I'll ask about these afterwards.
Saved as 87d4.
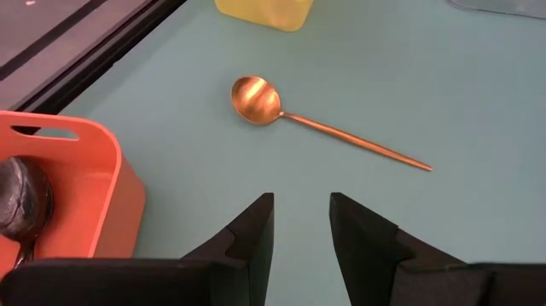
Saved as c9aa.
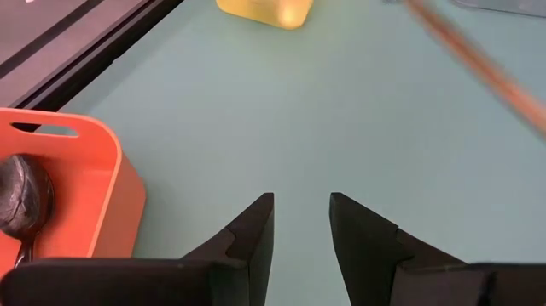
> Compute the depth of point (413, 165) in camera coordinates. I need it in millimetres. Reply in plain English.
The camera is 267 millimeters from point (413, 165).
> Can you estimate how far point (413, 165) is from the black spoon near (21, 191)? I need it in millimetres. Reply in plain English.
I get 333 millimeters.
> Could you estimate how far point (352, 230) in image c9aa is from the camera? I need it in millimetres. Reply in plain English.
Point (352, 230) in image c9aa sits about 82 millimeters away.
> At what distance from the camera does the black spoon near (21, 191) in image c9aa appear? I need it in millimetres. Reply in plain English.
About 207 millimeters from the camera.
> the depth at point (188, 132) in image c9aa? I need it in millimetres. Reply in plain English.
Estimated at 271 millimeters.
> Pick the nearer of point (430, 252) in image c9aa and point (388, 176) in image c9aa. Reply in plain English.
Point (430, 252) in image c9aa sits closer.
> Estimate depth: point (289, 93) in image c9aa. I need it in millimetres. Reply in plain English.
Estimated at 293 millimeters.
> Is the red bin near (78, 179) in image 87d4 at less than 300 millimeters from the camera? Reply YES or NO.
YES
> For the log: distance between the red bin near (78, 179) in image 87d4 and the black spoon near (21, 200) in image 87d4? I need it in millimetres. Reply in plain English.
That's roughly 42 millimeters.
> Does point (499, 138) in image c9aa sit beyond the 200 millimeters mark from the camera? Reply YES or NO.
YES
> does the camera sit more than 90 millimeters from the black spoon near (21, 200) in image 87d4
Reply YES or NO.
YES
